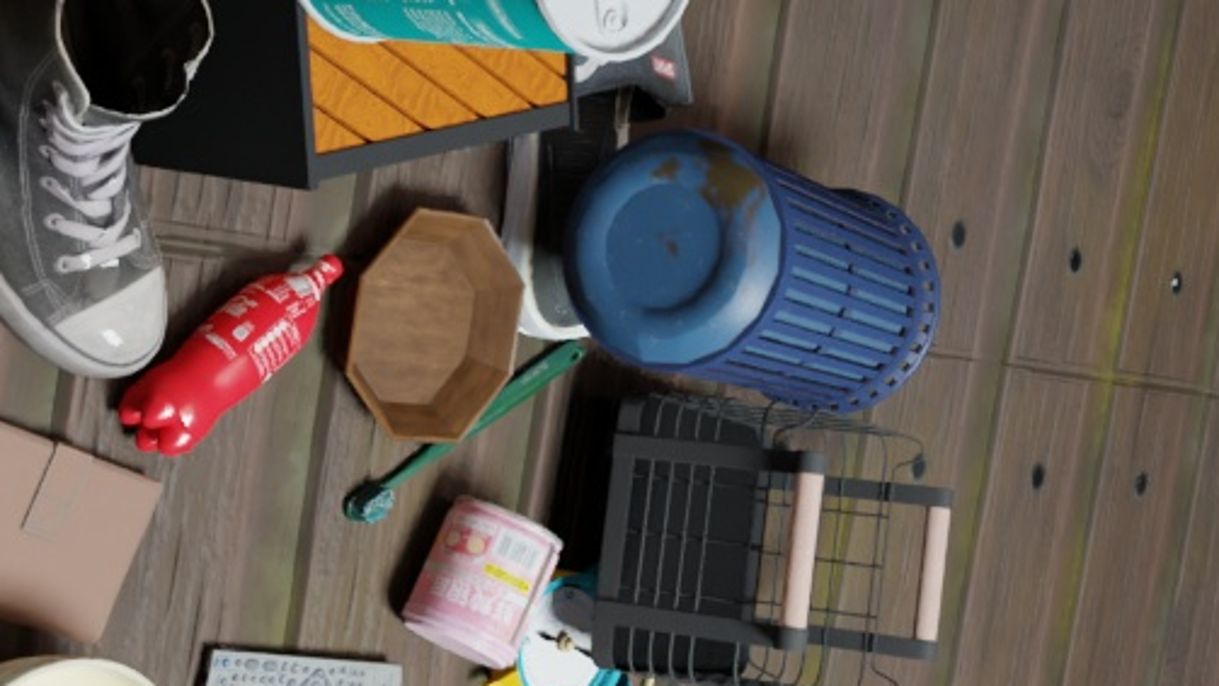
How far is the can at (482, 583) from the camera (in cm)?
122.3
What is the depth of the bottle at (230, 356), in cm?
109.4
